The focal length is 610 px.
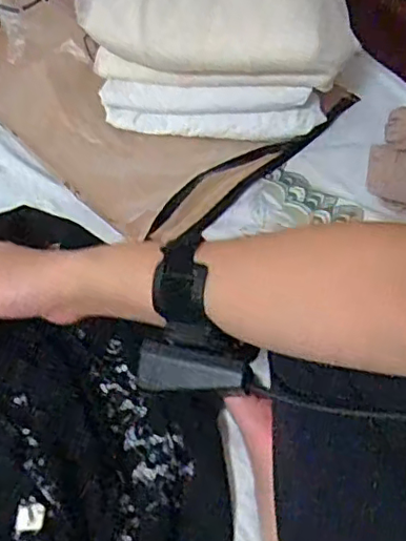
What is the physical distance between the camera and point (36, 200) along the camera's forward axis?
0.601 meters

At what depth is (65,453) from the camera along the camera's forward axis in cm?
47.5

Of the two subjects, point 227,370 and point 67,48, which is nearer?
point 227,370

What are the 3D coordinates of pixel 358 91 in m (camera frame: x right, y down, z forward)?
(0.180, -0.208, 0.695)

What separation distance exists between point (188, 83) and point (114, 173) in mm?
124

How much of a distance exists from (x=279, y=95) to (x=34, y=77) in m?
0.275

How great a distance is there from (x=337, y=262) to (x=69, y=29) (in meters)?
0.494

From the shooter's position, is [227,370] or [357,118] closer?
[227,370]

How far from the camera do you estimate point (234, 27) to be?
57.4 cm

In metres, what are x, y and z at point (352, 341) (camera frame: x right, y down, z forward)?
(0.079, 0.037, 0.331)

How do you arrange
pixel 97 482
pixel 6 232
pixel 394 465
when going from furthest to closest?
pixel 6 232 > pixel 97 482 > pixel 394 465

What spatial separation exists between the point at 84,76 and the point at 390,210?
362 mm

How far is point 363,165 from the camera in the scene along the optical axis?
654mm

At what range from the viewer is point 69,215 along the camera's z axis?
1.952 feet

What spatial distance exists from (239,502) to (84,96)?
0.438 metres

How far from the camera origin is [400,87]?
69.4 centimetres

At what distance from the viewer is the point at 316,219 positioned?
610 millimetres

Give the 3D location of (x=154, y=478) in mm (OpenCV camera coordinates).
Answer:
(-36, 152, 473)

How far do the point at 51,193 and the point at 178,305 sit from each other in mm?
277

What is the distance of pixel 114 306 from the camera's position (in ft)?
1.314

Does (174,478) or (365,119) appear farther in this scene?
(365,119)

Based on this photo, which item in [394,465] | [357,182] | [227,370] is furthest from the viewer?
[357,182]

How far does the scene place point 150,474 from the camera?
18.68 inches
